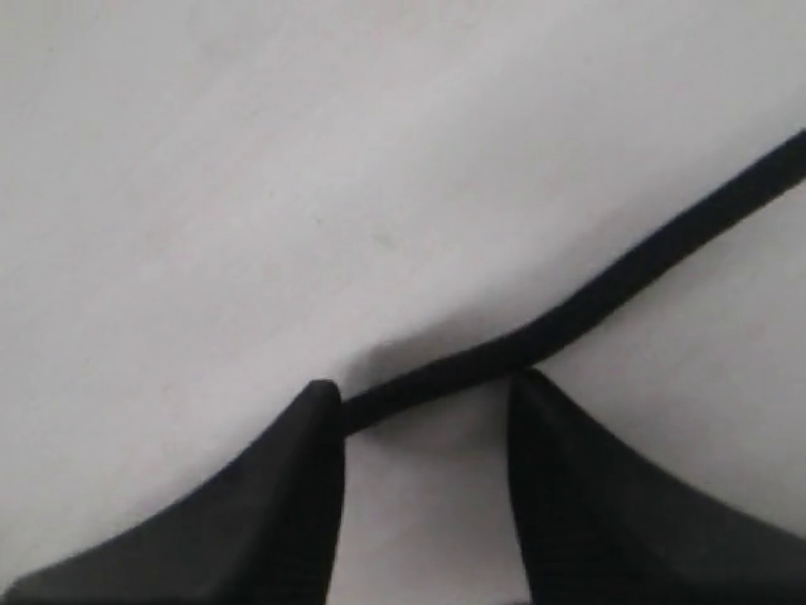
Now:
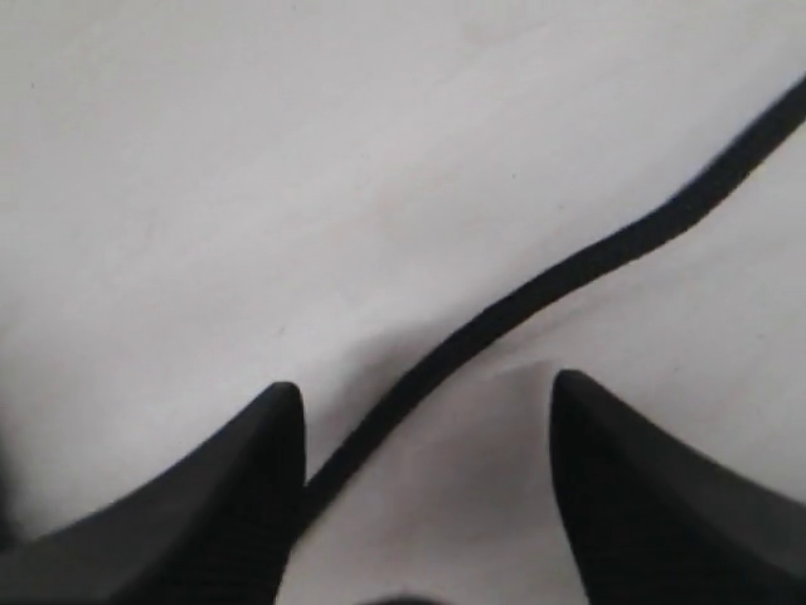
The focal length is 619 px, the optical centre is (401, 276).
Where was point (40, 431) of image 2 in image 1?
out of view
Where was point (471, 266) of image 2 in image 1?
[247, 269]
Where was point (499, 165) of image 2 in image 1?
[261, 157]
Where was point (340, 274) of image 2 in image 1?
[126, 285]
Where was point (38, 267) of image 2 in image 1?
out of view
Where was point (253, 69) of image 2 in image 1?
[19, 77]
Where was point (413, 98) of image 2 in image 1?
[169, 91]
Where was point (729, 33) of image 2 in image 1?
out of view
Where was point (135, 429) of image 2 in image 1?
out of view
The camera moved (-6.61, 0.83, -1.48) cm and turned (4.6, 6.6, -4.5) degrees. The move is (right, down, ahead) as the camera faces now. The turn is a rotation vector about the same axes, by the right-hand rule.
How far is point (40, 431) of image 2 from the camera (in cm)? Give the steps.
In image 1: out of view, so can't triangulate
Estimated depth ≈ 16.7 cm
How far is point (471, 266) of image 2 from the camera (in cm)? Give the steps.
In image 1: (247, 269)
Lens distortion: small
With the camera's turn undone = (247, 269) rotated by (-4.6, -6.6, 4.5) degrees = (168, 304)
Disparity in x = 168 - 471 = -303 px
Pixels from centre = 168 - 401 = -233 px
Depth = (focal length * move right - pixels from centre * move ahead) / disparity = (619 * (-6.61) - (-233) * (-1.48)) / (-303) = (-4091.59 - 344.84) / (-303) = -4436.43 / (-303) = 14.6 cm
